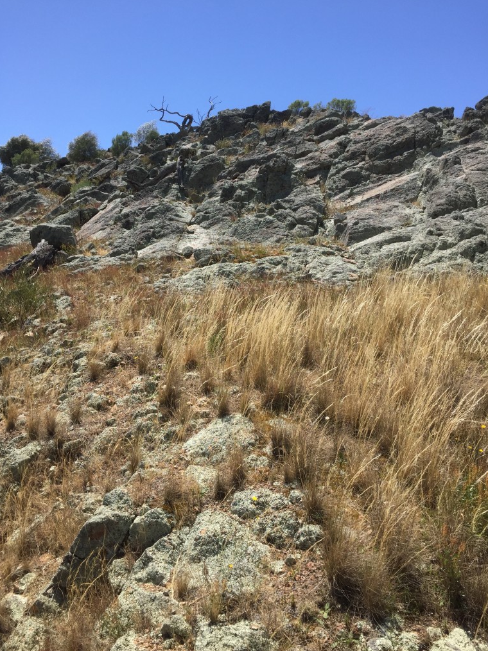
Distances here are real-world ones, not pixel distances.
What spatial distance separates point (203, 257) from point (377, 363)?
6846 millimetres

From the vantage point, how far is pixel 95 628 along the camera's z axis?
2.72m

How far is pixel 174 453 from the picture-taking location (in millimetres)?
4005

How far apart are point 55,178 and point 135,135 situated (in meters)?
9.44

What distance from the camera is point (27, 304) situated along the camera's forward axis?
8147mm

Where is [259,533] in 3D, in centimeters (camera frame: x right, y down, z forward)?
(11, 151, 308)

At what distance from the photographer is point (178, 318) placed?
258 inches

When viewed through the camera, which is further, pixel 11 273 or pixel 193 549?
pixel 11 273

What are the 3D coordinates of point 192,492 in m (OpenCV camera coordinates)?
(-0.42, 1.35, 3.44)

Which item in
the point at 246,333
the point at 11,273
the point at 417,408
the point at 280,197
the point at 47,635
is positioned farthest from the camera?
the point at 280,197

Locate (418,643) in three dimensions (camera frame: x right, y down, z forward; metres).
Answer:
(0.93, 1.70, 2.26)

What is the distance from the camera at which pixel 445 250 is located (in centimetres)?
913

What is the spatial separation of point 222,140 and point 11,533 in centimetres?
2150

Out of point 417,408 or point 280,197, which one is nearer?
point 417,408

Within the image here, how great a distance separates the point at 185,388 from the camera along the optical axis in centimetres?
495

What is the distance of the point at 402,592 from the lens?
2.46m

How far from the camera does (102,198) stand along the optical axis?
68.0ft

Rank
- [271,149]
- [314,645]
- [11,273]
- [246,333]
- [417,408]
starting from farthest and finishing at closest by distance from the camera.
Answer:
[271,149] > [11,273] > [246,333] > [417,408] > [314,645]

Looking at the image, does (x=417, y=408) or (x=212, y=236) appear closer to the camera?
(x=417, y=408)

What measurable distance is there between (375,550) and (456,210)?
9773mm

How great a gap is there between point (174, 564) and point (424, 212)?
1041 cm

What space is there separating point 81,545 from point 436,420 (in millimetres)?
2998

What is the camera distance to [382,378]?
14.3 feet
